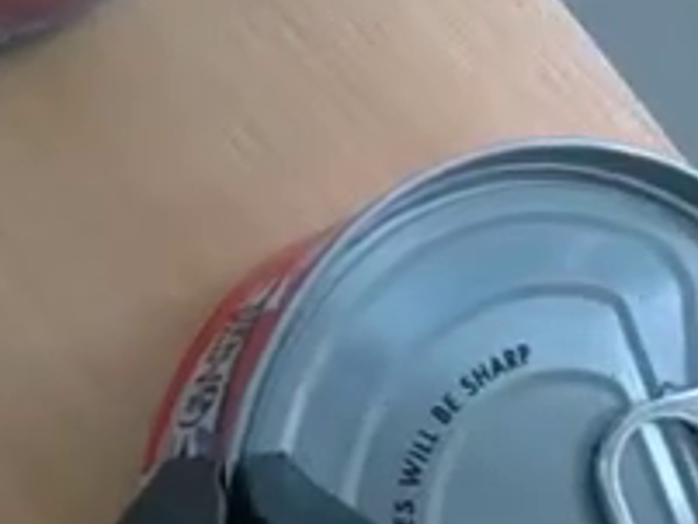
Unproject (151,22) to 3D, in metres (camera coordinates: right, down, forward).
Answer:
(-0.027, -0.032, 0.150)

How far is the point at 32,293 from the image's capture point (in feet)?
0.448

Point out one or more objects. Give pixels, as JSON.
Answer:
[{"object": "silver-topped tin", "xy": [581, 466]}]

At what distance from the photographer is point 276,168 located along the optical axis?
15.5 cm

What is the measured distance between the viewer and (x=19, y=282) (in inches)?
5.35

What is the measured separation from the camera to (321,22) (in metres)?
0.162

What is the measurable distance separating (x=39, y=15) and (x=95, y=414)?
0.160 ft

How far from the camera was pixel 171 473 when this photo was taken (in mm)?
98

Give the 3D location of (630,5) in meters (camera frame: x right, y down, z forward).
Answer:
(0.332, -0.314, 1.492)

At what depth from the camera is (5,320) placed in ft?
0.440

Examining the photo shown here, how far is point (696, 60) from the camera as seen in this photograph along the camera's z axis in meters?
1.520

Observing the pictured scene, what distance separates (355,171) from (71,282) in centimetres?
4.4

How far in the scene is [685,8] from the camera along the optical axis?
5.030ft
